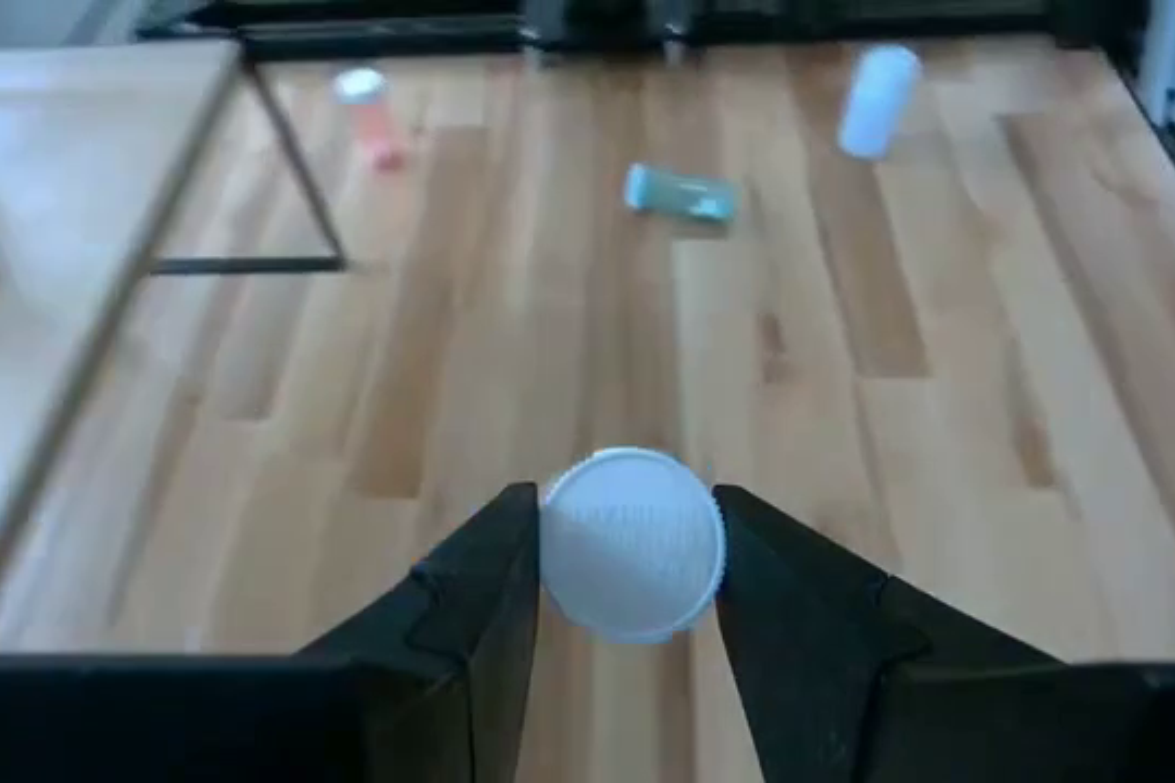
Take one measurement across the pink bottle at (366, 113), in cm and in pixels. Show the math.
Real size ≈ 6.1 cm
Edges: (357, 71), (378, 166)
Size in pixels = √((378 - 357)² + (166 - 71)²) = 97 px
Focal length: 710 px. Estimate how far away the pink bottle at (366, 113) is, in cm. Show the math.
Distance from the camera = focal length × real size / size in pixels = 710 × 6.1 / 97 = 44.6 cm
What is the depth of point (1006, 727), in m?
0.046
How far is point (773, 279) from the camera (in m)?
0.405
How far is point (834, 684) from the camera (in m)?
0.067
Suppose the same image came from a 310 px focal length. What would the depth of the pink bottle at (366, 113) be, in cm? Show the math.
Distance from the camera = focal length × real size / size in pixels = 310 × 6.1 / 97 = 19.5 cm
